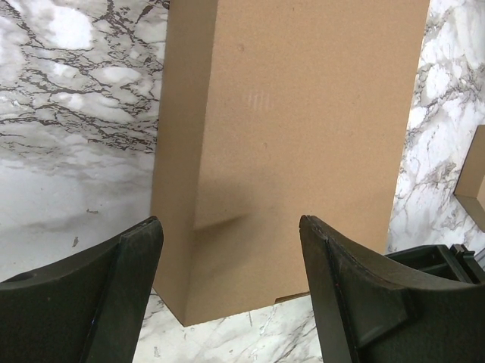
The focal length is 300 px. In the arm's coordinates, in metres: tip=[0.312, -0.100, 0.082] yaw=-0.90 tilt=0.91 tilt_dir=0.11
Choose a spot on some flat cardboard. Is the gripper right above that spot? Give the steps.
Flat cardboard: at (303, 113)
Going straight down, the gripper lands at: (226, 220)
Offset right in the picture ≈ 0.051 m
Offset up in the picture ≈ 0.056 m
Picture right, in the arm's axes = (cos(yaw), sin(yaw)) = (cos(-0.90), sin(-0.90)) = (0.622, -0.783)
Picture up, in the arm's axes = (-sin(yaw), cos(yaw)) = (0.783, 0.622)
Move = offset right · picture right + offset up · picture up = 0.051 · (0.622, -0.783) + 0.056 · (0.783, 0.622) = (0.076, -0.005) m
New position = tip + move = (0.312, -0.100) + (0.076, -0.005) = (0.388, -0.105) m
Length of the move = √(0.076² + (-0.005)²) = 0.076 m
Lined up (within 0.02 m)? 0.076 ≥ 0.02, so no
